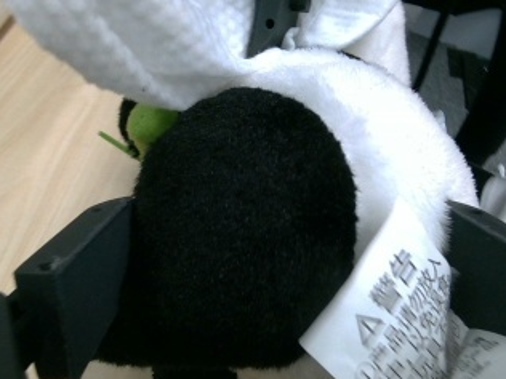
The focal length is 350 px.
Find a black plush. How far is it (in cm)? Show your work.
Pixel: (244, 219)
Opposite edges: (135, 215), (351, 261)
Span in pixels = √((351 - 135)² + (261 - 215)²) = 221 px
Physical span ≈ 5.3 cm
Distance = focal length × physical span / span in pixels = 350 × 5.3 / 221 = 8.4 cm
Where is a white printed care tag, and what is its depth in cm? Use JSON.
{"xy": [373, 339], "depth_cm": 7.1}
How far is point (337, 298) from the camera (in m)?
0.07
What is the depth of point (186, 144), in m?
0.10
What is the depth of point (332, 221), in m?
0.08
